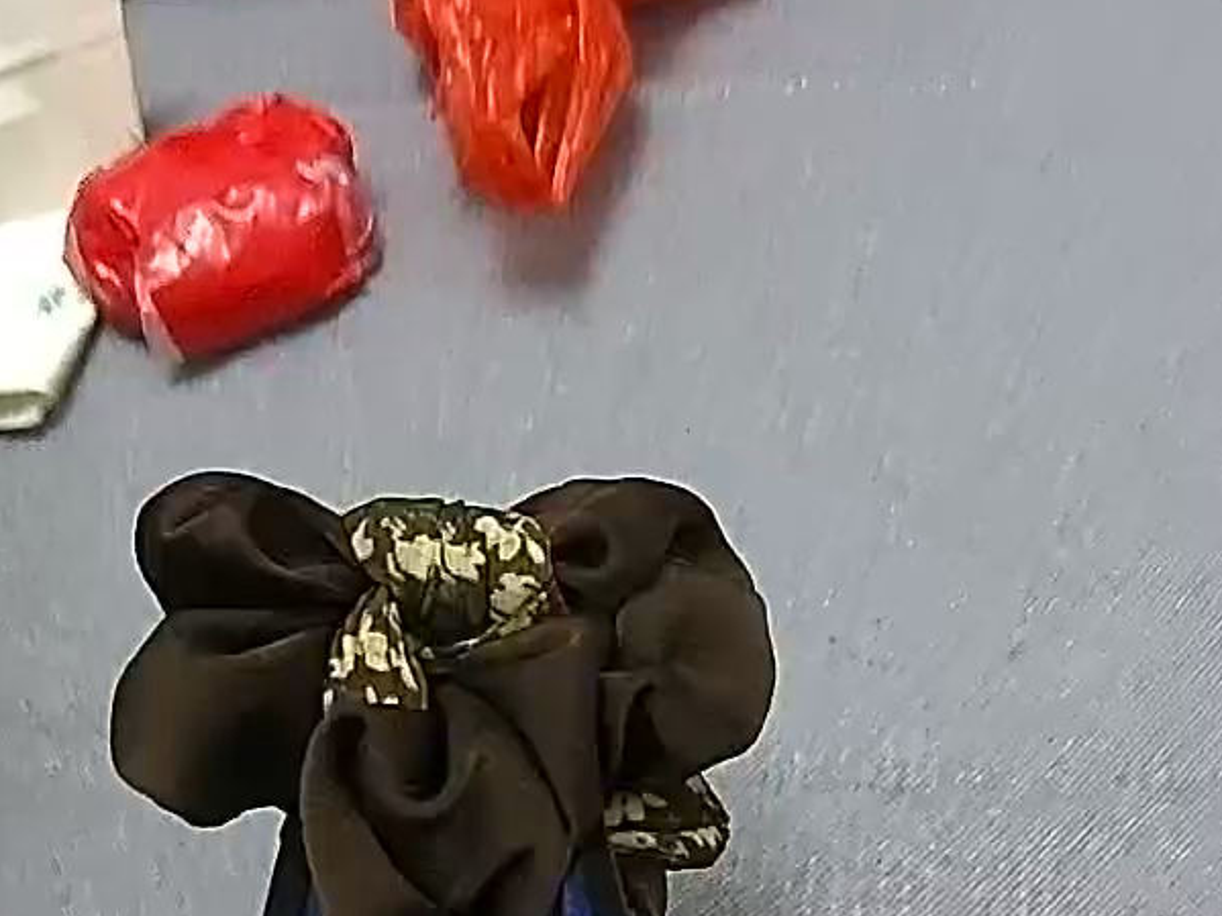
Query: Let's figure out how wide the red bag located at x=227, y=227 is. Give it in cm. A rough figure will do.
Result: 7 cm
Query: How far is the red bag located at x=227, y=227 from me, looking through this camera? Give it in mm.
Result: 283 mm
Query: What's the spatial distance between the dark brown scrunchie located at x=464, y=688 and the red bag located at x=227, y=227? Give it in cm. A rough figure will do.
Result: 20 cm
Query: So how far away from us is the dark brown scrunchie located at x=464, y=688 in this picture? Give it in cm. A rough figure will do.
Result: 11 cm
